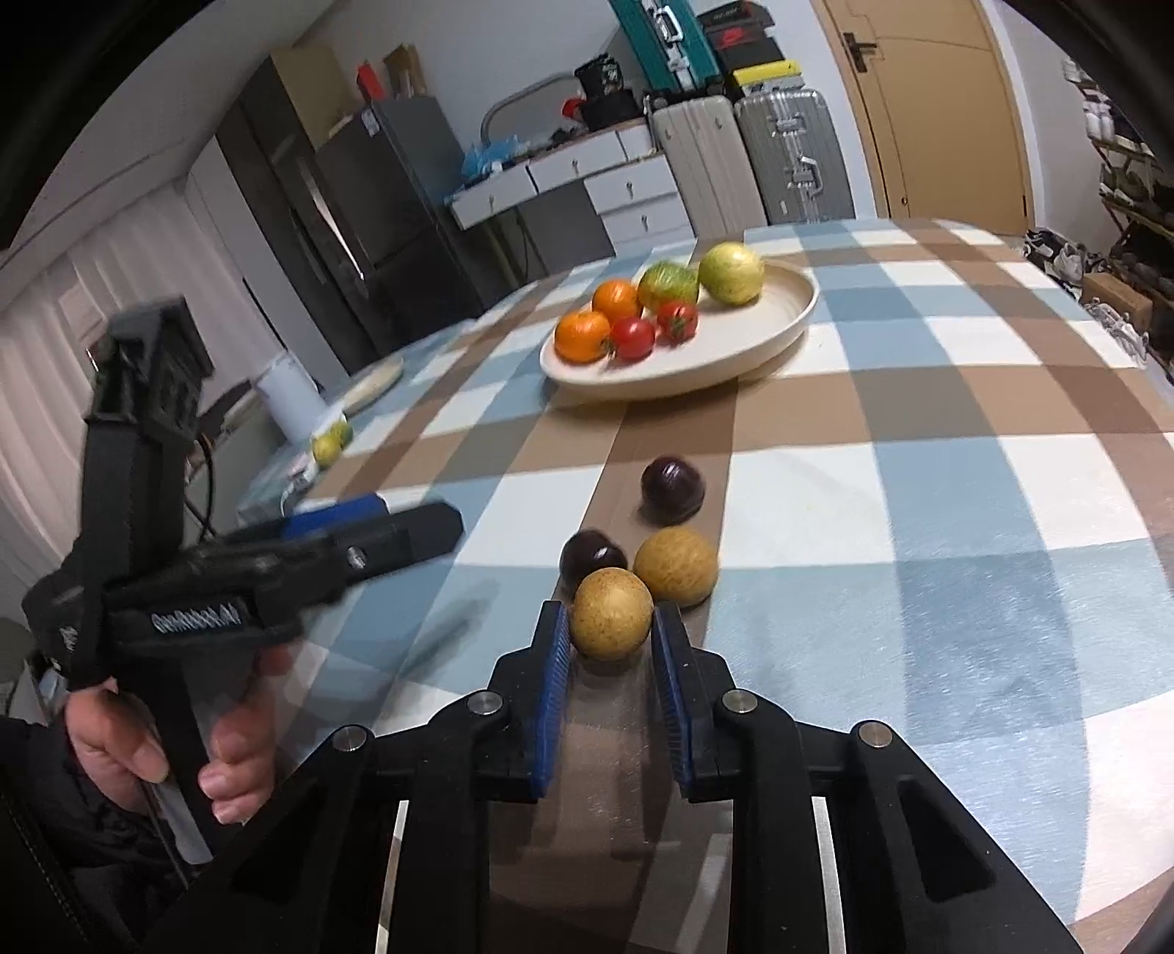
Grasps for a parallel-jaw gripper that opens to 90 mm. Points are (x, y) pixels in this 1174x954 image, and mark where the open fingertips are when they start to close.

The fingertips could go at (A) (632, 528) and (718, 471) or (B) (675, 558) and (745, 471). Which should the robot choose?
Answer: A

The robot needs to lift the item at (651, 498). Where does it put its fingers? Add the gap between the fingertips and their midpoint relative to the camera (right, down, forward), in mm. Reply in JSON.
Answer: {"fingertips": [[625, 519], [730, 481]], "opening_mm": 47, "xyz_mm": [29, -3, 185]}

